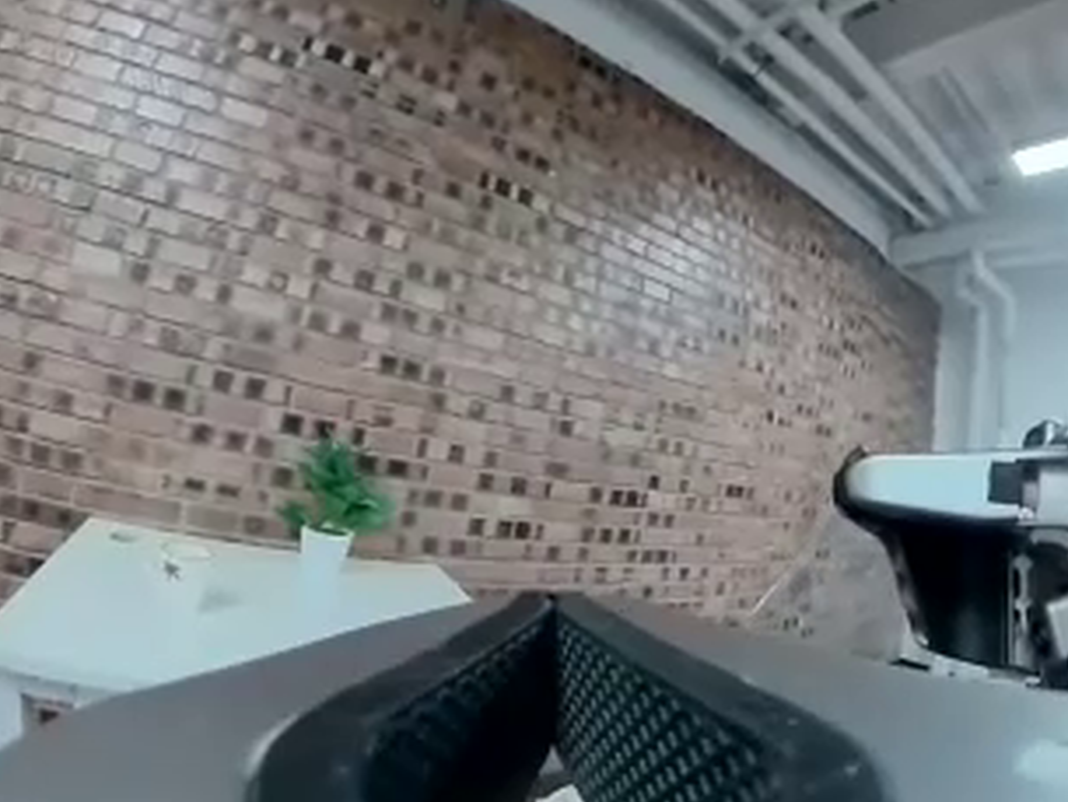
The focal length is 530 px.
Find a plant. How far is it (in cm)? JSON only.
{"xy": [337, 502], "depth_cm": 100.8}
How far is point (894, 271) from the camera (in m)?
2.603
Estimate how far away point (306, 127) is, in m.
1.138
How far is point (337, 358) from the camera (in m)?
1.165
